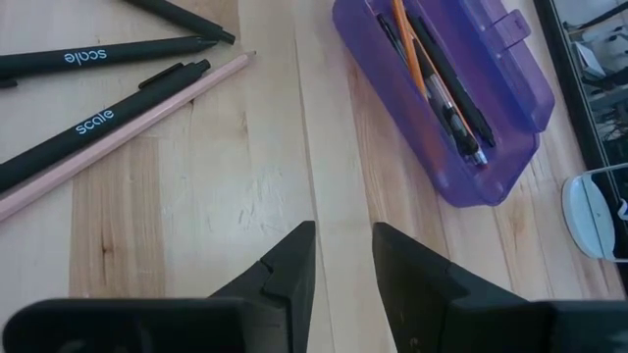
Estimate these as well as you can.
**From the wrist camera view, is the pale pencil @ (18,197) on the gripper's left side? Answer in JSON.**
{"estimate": true}

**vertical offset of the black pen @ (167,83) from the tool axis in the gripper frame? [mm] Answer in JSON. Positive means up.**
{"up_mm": 43}

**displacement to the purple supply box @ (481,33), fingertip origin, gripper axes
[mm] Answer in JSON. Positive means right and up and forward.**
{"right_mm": 154, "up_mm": 81, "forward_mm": 249}

